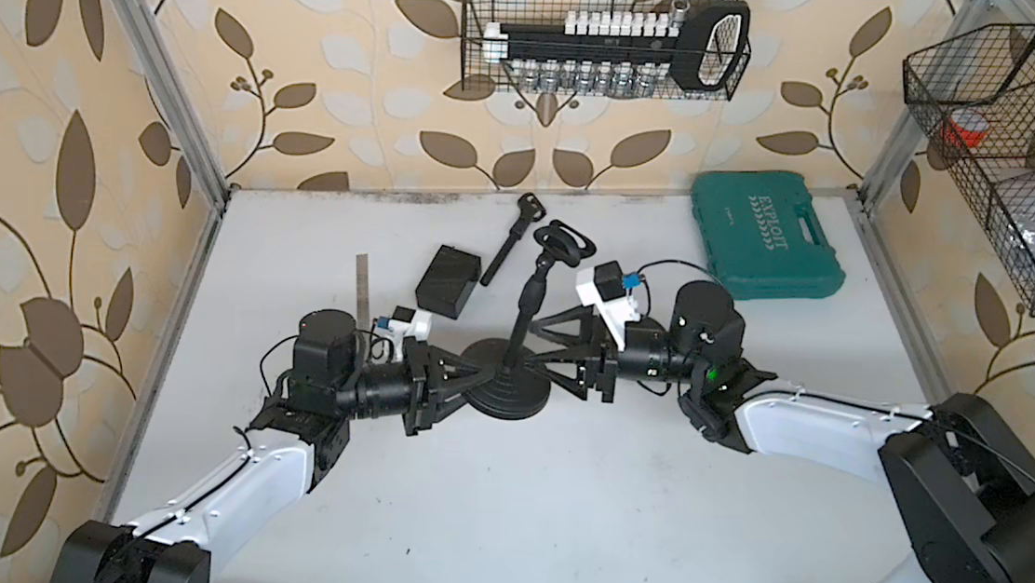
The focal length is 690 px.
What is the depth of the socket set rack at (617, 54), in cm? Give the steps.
Physical span ~ 10.5 cm
Edge pixels: (617, 13), (617, 94)
Span in the image = 94 - 13 = 81 px
Distance = focal length * physical span / span in the image = 690 * 10.5 / 81 = 89.4 cm
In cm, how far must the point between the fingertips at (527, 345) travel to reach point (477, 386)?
7.3
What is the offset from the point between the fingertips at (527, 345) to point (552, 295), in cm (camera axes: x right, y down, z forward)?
2.4, -5.9, -6.3
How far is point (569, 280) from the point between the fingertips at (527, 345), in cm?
10.7
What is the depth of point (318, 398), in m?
0.68
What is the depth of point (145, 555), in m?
0.46
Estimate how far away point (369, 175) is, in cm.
124.3
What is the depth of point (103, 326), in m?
0.94
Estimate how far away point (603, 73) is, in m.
0.89
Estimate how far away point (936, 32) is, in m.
1.01
